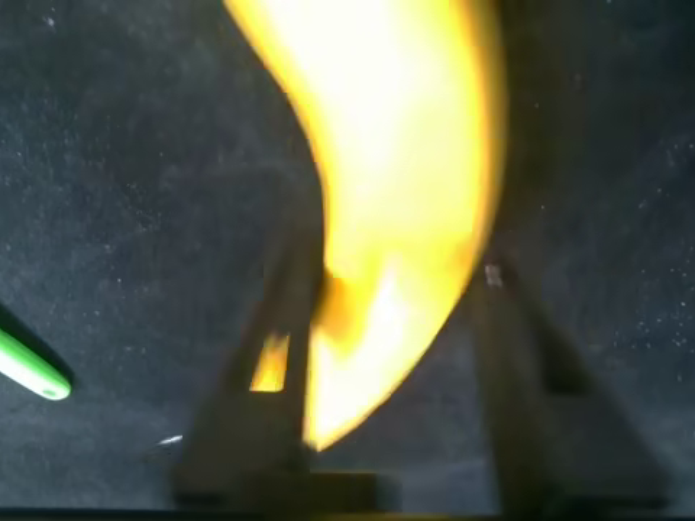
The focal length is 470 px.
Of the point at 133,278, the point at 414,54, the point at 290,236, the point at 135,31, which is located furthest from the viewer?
the point at 133,278

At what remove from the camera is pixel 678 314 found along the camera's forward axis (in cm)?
13.2

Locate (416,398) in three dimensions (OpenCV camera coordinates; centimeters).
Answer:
(2.5, 5.1, 17.3)

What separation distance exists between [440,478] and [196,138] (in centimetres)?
17.2

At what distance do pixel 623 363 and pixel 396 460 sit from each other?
0.332 ft

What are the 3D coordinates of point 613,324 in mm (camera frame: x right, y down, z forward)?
(79, 19, 138)

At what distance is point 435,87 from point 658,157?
60 mm

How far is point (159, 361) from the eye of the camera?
0.179 m

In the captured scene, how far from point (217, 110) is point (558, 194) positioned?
8.5 centimetres

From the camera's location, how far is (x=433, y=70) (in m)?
0.082

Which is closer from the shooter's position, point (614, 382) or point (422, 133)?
point (422, 133)

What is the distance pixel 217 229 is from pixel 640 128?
0.358 ft

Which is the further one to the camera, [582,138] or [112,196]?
[112,196]

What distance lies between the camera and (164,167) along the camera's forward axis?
125mm

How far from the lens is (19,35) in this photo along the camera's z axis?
0.108 metres

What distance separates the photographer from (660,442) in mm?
169

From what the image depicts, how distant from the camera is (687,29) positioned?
0.090 meters

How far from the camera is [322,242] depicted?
13.5 cm

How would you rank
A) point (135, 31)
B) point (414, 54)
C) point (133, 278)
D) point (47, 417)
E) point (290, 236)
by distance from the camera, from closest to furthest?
1. point (414, 54)
2. point (135, 31)
3. point (290, 236)
4. point (133, 278)
5. point (47, 417)

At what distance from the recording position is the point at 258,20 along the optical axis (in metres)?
0.096

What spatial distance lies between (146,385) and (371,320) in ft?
0.395

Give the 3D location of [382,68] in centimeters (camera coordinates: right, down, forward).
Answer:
(0.6, -3.3, 8.2)

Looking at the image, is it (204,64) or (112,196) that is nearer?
(204,64)
